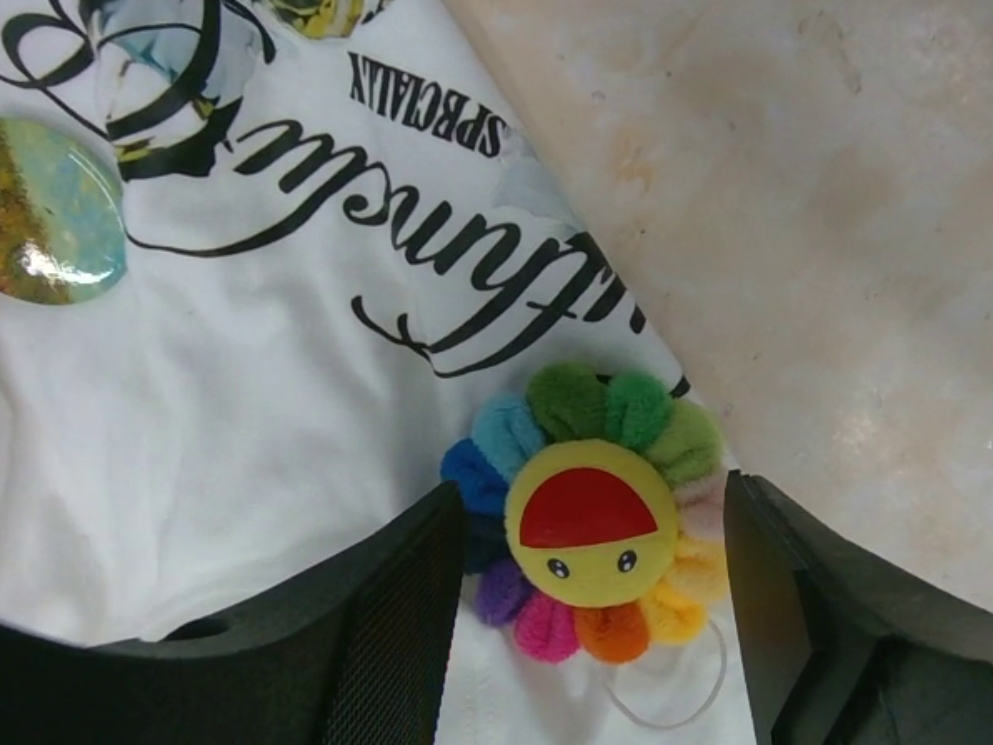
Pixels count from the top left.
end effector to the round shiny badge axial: 2.3 inches.
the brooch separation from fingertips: 0.5 inches.
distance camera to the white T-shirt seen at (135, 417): 7.1 inches.
